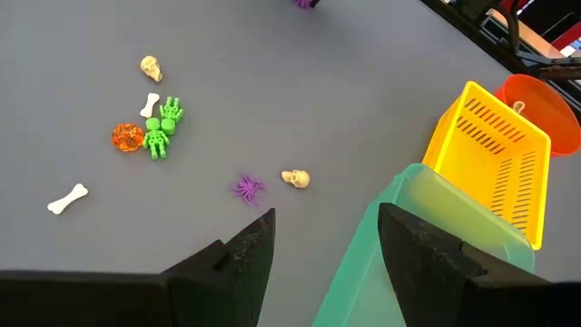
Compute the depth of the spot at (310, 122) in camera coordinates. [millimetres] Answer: 304 mm
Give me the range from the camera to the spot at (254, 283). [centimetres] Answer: 7.7 cm
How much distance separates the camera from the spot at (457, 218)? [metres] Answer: 0.263 m
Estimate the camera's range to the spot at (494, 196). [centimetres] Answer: 32.8 cm
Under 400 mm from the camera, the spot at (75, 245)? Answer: yep
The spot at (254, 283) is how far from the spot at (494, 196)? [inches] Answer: 13.6 in
